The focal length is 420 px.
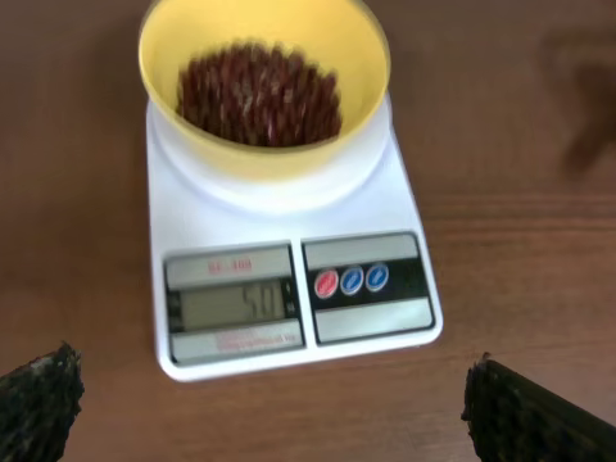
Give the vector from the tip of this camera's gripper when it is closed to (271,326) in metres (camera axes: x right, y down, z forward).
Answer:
(-0.012, 0.016, 0.120)

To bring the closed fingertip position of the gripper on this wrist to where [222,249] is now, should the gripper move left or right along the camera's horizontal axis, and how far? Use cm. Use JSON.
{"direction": "left", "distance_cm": 3.8}

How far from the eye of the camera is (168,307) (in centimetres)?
20.7

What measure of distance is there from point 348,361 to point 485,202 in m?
0.147

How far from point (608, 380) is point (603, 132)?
0.193 metres

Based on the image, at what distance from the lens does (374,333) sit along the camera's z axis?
22.5 cm

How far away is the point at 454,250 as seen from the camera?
0.272 metres

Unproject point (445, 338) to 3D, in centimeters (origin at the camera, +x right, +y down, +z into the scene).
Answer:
(8.0, 6.2, 24.8)

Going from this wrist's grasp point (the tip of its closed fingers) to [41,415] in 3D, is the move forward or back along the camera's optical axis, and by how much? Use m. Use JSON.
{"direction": "back", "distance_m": 0.018}

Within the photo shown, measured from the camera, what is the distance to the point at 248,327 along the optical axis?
0.212 metres

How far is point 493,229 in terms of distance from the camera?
11.17 inches

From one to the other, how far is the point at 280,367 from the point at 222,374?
0.034 meters

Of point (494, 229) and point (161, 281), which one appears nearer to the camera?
point (161, 281)

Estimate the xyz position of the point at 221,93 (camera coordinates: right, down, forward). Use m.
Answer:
(-0.048, -0.076, 0.226)

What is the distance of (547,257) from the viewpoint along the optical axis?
11.13 inches

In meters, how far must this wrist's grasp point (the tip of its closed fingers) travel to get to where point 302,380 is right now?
0.136

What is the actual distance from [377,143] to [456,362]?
134 millimetres

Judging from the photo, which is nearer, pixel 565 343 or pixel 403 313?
pixel 403 313

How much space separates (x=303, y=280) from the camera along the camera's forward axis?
22.5cm

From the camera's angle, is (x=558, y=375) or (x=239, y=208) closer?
(x=239, y=208)

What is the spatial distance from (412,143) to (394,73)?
0.211 ft

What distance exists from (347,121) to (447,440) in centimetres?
18.0

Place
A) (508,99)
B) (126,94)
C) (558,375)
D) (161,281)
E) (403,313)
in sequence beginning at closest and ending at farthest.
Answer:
1. (161,281)
2. (403,313)
3. (558,375)
4. (126,94)
5. (508,99)

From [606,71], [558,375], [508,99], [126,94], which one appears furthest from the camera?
[606,71]

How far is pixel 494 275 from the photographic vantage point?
0.270 metres

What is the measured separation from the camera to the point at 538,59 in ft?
1.187

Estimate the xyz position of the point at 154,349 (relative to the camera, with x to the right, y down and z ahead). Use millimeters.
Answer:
(-81, 63, 215)
